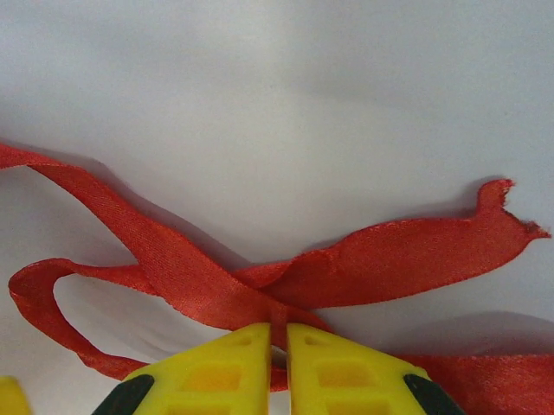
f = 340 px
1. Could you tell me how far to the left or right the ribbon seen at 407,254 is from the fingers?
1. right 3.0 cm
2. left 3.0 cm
1. right 3.0 cm
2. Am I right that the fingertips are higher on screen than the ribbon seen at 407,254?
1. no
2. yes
1. no
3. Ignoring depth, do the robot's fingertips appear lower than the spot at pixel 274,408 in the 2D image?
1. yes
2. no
2. no
